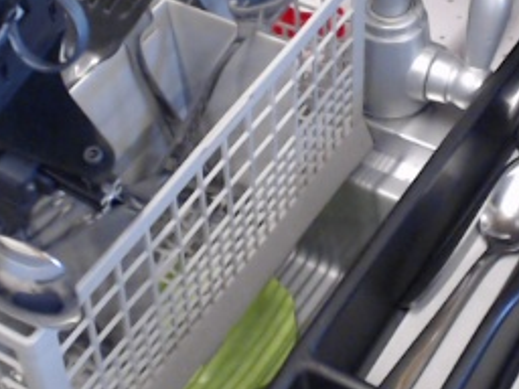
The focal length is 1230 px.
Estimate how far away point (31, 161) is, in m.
0.37
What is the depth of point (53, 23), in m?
0.37
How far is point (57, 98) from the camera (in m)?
0.37
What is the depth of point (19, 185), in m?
0.37
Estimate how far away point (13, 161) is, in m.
0.37
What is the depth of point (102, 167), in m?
0.36
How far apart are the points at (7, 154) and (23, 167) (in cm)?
0.6
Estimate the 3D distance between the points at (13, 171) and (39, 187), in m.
0.01
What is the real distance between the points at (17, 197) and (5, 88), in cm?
3.7
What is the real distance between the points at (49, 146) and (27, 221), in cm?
5.2
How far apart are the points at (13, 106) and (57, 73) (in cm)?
1.7
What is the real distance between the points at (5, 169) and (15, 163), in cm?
0.3
